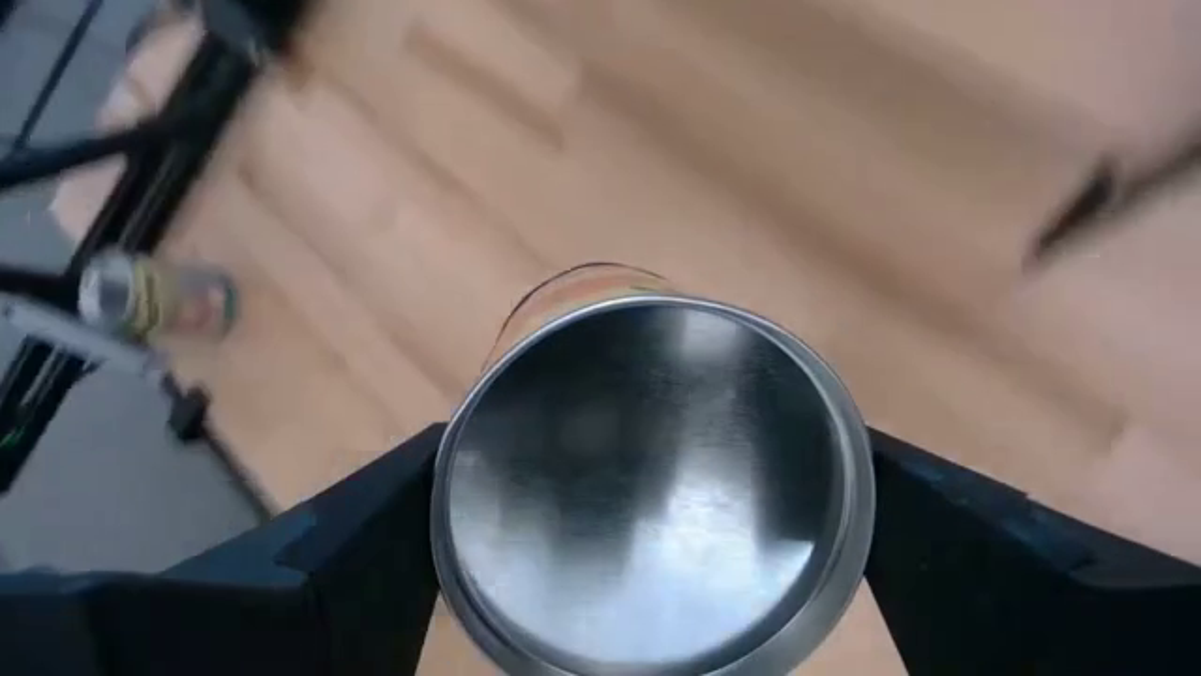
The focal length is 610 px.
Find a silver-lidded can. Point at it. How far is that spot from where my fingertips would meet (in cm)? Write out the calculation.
Where the fingertips would meet: at (656, 444), depth ≈ 10.9 cm
Silver-lidded can: at (652, 515), depth ≈ 8.7 cm
Ahead = object depth - fingertip depth = 8.7 - 10.9 = -2.2 cm
Right of the fingertips ≈ -0.3 cm
Down from the fingertips ≈ 0.6 cm
Straight-line distance = √(ahead² + right² + down²) = √((-2.2)² + (-0.3)² + 0.6²) = 2.3 cm
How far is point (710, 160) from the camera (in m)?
0.43
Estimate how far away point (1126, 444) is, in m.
0.34
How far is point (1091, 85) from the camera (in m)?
0.35
